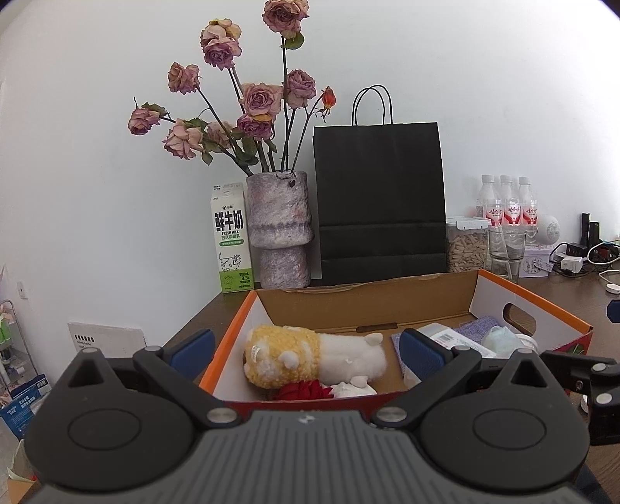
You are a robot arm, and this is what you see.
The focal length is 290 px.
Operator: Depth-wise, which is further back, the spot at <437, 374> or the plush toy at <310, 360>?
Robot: The plush toy at <310, 360>
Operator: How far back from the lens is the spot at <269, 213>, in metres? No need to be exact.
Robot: 0.56 metres
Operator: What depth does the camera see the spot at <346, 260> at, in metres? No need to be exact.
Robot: 0.57 metres
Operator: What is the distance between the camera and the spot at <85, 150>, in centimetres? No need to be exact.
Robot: 69 centimetres
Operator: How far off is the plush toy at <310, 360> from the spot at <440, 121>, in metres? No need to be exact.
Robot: 0.64 metres
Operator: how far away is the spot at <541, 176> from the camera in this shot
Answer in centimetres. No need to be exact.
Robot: 58 centimetres
